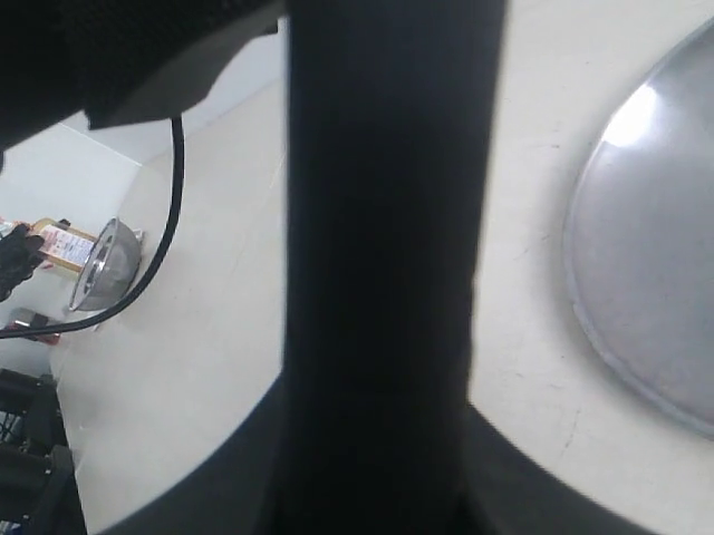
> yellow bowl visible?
No
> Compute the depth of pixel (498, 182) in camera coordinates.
Roughly 0.350 m
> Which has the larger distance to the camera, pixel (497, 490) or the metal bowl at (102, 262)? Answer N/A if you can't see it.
The metal bowl at (102, 262)
